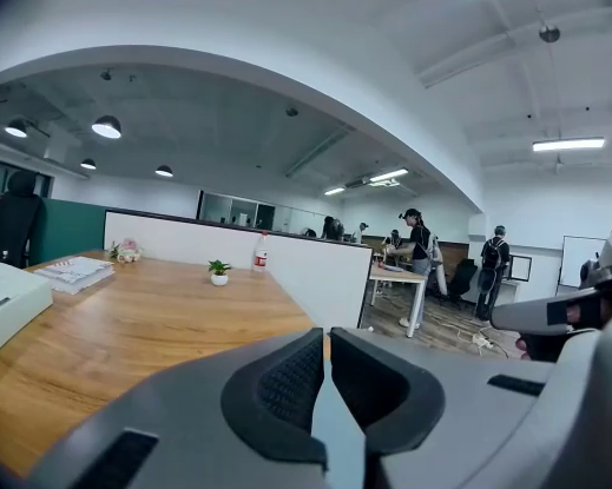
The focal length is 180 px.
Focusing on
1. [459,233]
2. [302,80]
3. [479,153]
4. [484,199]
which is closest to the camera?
[302,80]

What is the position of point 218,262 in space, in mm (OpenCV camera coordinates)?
(-343, 69, 671)

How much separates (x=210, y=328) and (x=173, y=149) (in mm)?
6051

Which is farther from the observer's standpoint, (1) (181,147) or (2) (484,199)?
(1) (181,147)

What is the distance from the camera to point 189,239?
861 mm

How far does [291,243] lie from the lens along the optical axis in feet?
3.566

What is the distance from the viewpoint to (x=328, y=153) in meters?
4.441

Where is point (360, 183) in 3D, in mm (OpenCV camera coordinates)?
(1513, -1747, 4727)

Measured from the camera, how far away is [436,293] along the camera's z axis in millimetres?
3328

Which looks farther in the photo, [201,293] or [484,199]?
[484,199]

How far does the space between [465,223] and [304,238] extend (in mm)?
4304

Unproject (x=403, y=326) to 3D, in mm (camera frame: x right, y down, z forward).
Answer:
(1254, 1089, 1992)

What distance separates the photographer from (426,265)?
84.47 inches

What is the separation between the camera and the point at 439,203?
386.3 cm

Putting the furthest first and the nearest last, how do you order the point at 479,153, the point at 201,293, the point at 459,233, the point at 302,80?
the point at 459,233
the point at 479,153
the point at 302,80
the point at 201,293

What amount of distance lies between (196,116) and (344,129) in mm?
3346

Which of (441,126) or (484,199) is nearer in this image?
(441,126)

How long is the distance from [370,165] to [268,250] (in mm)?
4670

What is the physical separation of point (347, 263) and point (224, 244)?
32.62 inches

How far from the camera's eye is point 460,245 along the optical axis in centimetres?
327.4

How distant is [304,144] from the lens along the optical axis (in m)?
4.180

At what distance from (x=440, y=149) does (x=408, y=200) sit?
9.237 feet

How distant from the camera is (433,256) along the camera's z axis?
2.199 metres
